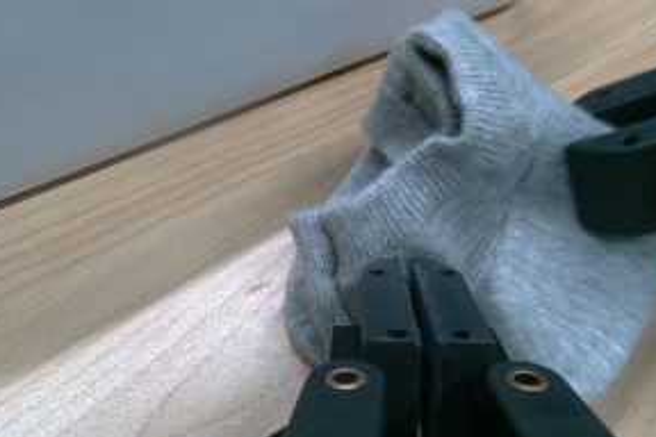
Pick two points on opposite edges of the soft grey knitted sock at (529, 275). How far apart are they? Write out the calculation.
True size ≈ 6.8 cm
Edge pixels: (356, 169), (634, 340)
Size in the image = √((634 - 356)² + (340 - 169)²) = 326 px
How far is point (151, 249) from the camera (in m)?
0.12
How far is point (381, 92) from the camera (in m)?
0.10
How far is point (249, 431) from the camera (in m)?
0.10
